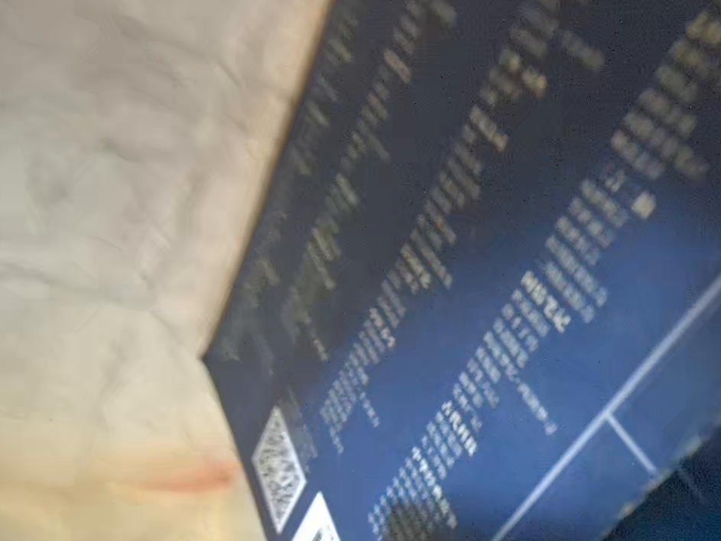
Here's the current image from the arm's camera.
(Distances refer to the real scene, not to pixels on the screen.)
The straight-line distance between the point at (393, 164) and the point at (417, 327) is 1.5 inches.
The distance from the point at (343, 151) to the point at (672, 128) is 3.5 inches.
For the point at (300, 427) versus the point at (393, 164), closer to the camera is the point at (393, 164).
The point at (363, 126) has a depth from the camera of 5.4 inches.
Of the point at (343, 151) and the point at (672, 128), the one farther from the camera is the point at (343, 151).
A straight line from the point at (363, 126) to the point at (300, 427) would be 3.1 inches long.
